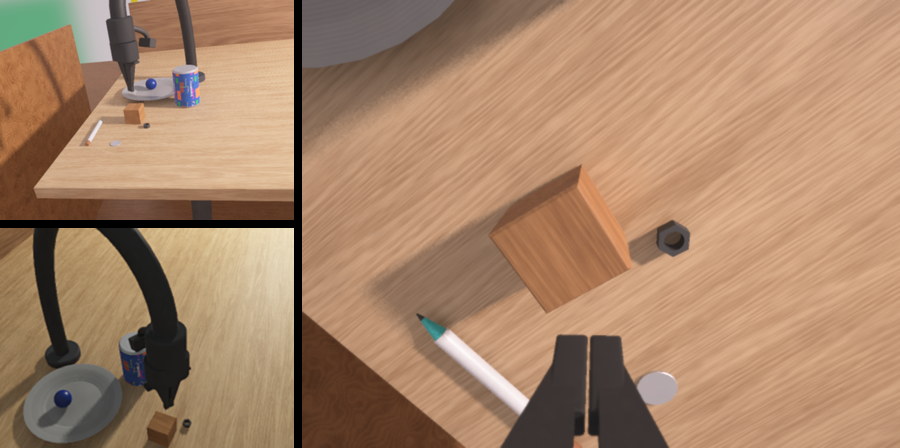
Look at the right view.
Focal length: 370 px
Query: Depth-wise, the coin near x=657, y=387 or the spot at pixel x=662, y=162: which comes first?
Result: The spot at pixel x=662, y=162 is nearer the lens.
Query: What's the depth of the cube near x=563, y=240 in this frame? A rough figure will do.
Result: It's about 16 centimetres away.
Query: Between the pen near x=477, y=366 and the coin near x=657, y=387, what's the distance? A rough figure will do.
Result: My estimate is 11 centimetres.
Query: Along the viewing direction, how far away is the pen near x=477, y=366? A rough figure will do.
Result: The depth is 22 centimetres.
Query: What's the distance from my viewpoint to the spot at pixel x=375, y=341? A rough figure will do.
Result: 22 centimetres or so.
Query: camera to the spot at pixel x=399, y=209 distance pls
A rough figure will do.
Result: Maybe 20 centimetres.
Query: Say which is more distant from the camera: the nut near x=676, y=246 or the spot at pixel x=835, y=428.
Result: The spot at pixel x=835, y=428 is farther.
